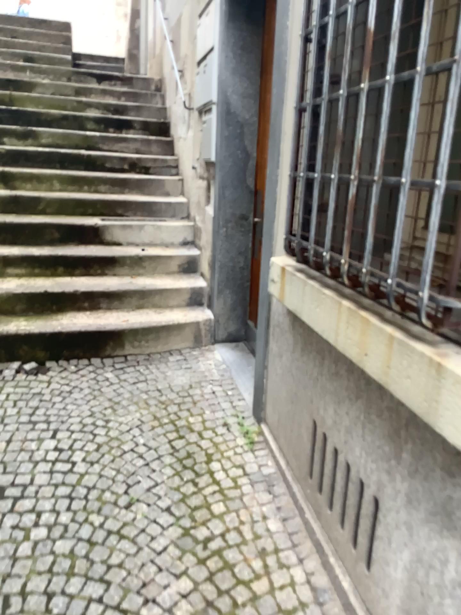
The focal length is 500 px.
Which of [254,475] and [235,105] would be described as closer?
[254,475]

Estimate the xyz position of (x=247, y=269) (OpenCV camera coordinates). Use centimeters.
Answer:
(11, -19, 309)

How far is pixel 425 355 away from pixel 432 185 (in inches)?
12.3

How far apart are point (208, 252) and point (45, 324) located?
3.80 ft

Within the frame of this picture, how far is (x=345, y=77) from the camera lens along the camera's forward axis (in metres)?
1.27

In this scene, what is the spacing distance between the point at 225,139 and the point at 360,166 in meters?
2.00

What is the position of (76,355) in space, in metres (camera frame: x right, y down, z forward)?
(-0.90, 0.32, 2.98)

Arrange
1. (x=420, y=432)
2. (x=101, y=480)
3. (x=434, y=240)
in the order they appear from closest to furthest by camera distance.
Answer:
(x=434, y=240)
(x=420, y=432)
(x=101, y=480)

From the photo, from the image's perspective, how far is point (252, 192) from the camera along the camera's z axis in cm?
296

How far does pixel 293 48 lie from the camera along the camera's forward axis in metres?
1.72

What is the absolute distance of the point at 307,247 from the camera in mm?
1566

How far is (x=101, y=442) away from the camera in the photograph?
2.15m

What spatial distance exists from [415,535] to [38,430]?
1.68m

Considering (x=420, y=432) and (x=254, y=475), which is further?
(x=254, y=475)

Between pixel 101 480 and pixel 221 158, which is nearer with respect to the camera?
pixel 101 480

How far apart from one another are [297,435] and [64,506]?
34.0 inches

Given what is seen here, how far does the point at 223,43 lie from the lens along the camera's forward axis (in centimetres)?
292

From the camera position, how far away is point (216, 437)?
2.19m

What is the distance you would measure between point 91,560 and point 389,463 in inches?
38.6

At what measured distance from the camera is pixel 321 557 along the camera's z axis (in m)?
1.56

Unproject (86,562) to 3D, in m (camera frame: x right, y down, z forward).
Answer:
(-0.44, 0.81, 1.56)

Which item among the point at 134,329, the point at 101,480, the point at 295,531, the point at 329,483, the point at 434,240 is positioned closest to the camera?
the point at 434,240

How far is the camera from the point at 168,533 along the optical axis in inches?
66.1
